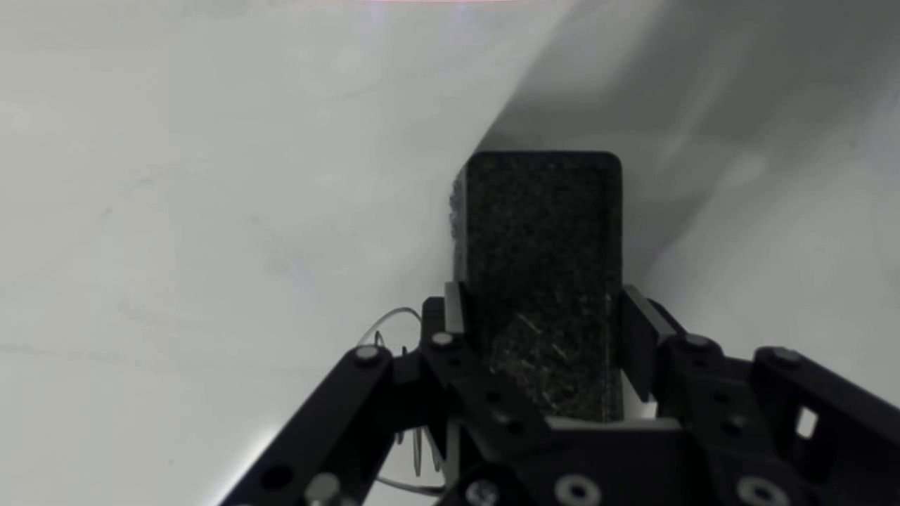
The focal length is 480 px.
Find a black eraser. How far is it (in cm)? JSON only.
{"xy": [545, 211], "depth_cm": 15.3}
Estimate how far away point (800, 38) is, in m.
0.207
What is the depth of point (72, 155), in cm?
16.5
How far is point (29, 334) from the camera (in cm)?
16.1
